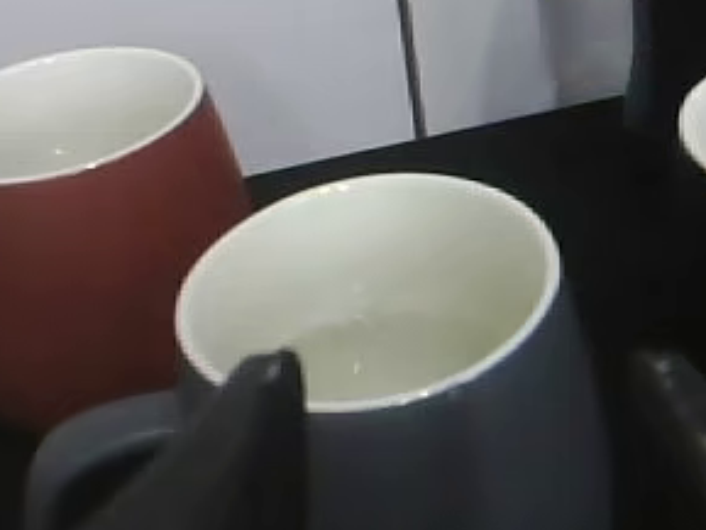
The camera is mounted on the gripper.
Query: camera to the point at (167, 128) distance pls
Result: 310 mm.
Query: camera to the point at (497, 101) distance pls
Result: 445 mm.
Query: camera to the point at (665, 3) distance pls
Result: 342 mm.
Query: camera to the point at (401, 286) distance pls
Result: 266 mm.
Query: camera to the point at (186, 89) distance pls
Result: 333 mm.
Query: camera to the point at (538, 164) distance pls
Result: 417 mm.
